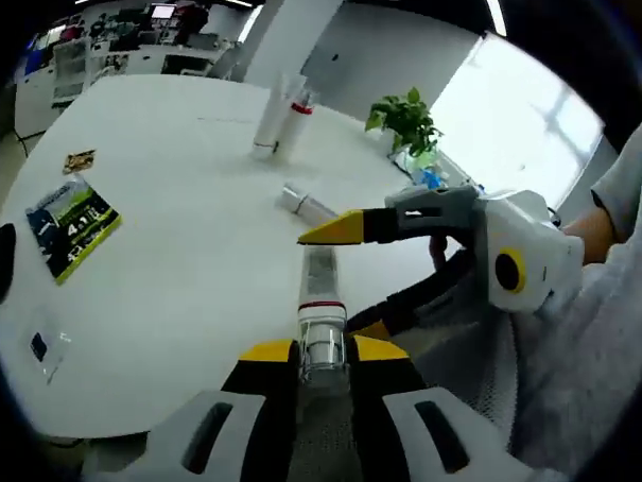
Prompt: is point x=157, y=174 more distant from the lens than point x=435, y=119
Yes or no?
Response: No

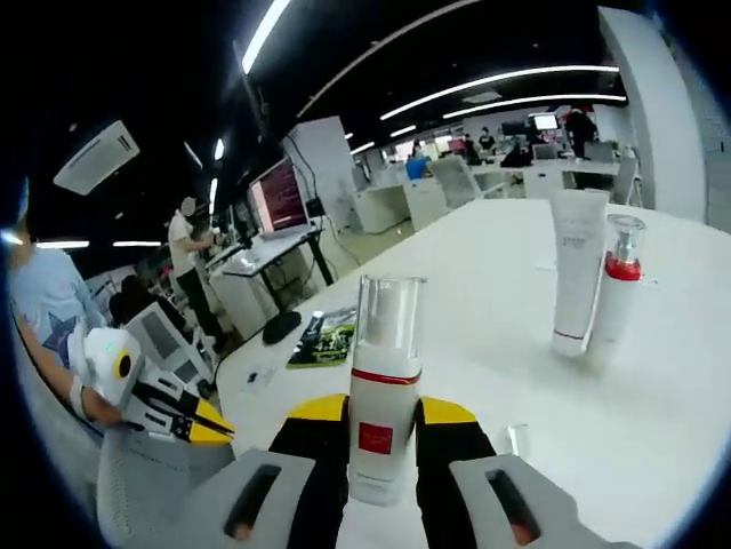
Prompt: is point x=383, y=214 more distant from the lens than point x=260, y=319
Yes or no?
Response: Yes

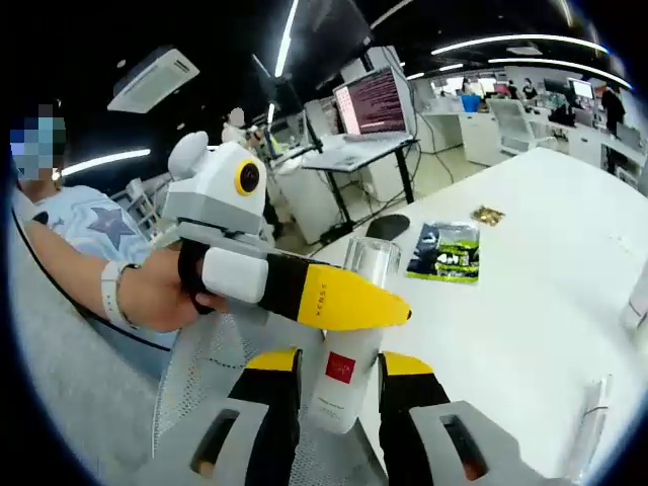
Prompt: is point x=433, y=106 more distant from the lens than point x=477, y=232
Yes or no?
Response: Yes

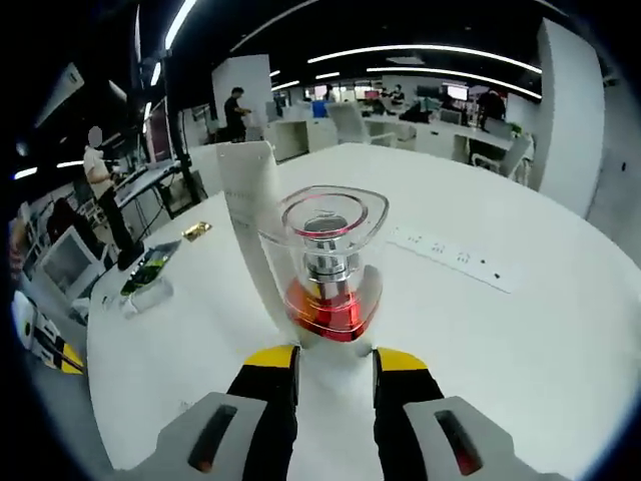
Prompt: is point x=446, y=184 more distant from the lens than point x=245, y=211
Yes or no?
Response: Yes

